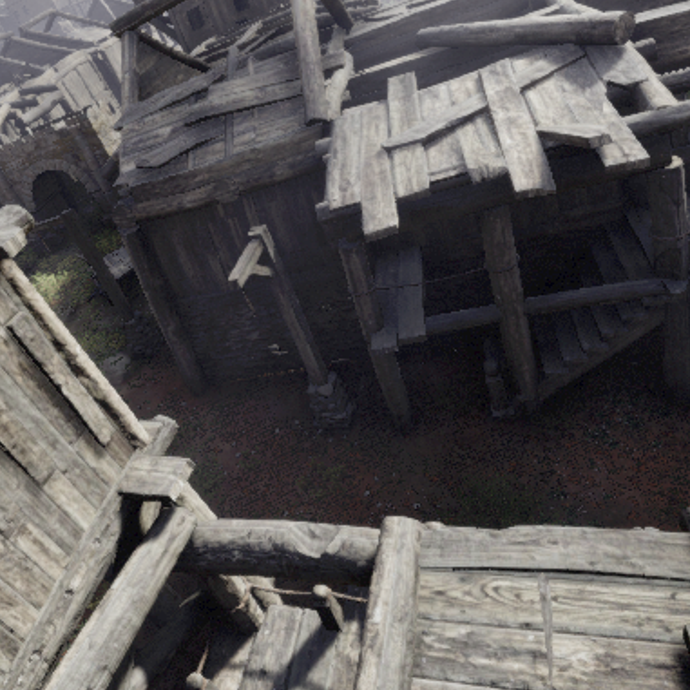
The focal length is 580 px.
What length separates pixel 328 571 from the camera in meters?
5.64

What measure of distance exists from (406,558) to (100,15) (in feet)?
194

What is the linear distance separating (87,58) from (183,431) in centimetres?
3412

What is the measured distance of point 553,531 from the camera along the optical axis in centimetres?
497

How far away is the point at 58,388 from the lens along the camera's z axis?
5.07 m

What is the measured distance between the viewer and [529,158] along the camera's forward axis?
7.92m

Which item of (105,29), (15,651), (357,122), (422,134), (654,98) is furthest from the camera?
(105,29)

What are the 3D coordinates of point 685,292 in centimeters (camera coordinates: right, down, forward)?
(482, -84, 917)

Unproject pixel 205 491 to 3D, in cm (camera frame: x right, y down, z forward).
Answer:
(-297, 300, 1211)

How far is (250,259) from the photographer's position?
30.8 feet

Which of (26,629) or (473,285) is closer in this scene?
(26,629)

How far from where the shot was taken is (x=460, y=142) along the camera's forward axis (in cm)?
865

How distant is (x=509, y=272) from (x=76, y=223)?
35.6 feet

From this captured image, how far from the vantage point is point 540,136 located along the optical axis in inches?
323

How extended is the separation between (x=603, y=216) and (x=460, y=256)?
255 cm

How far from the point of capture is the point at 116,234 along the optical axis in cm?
2406

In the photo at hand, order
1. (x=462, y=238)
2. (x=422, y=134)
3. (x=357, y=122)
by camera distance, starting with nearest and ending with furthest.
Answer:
(x=422, y=134) → (x=357, y=122) → (x=462, y=238)

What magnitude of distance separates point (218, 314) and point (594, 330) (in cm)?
770

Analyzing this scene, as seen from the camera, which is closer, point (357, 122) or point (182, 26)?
point (357, 122)

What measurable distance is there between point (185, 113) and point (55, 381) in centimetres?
834

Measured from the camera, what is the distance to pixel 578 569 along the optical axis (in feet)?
15.2

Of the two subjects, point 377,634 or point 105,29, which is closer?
point 377,634

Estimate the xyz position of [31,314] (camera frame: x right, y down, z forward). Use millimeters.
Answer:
(-2834, -283, 4869)
